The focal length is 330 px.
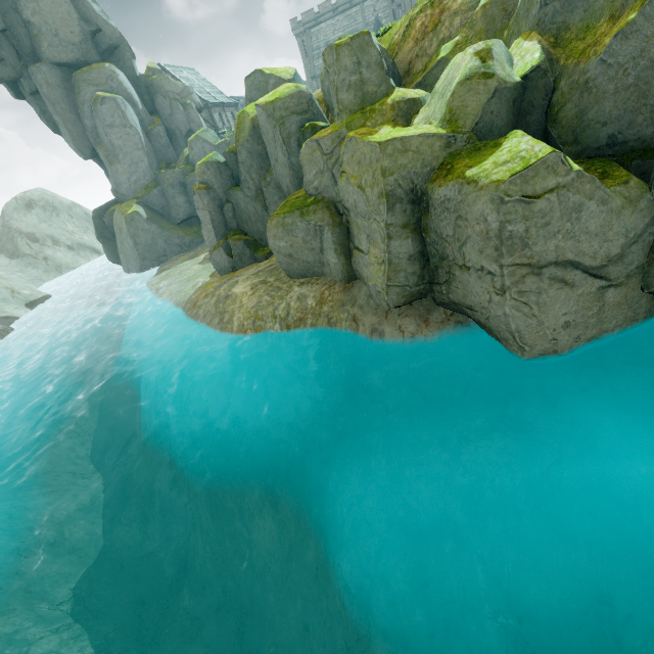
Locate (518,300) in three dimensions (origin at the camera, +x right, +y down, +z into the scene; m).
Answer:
(3.98, -0.54, 6.80)

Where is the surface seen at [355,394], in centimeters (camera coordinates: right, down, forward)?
(89, 215, 1035)

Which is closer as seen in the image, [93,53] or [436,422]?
[436,422]

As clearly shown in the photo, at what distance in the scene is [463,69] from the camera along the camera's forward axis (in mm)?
7273

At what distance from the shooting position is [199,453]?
42.2 feet

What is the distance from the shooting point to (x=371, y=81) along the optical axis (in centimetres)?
931

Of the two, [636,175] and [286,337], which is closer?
[636,175]

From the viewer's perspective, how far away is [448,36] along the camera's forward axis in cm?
1030

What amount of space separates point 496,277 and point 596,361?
3613mm

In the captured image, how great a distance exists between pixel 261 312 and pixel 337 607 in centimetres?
948

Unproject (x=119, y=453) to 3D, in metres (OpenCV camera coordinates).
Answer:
(-12.70, 7.71, 19.97)

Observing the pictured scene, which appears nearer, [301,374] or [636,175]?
[636,175]

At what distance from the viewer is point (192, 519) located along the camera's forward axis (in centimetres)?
1375

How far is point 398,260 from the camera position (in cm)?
846

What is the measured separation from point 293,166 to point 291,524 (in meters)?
13.2

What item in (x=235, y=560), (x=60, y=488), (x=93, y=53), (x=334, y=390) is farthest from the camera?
(x=93, y=53)

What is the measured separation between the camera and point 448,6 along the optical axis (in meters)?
10.5

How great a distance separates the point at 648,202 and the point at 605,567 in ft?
22.5

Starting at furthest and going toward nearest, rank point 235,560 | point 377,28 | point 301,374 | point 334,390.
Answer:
1. point 377,28
2. point 235,560
3. point 301,374
4. point 334,390

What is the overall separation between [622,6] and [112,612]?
24.0 metres

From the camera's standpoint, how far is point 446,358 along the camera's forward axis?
8.76m

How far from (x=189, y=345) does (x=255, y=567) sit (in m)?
9.48

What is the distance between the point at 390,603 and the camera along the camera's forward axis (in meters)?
7.11
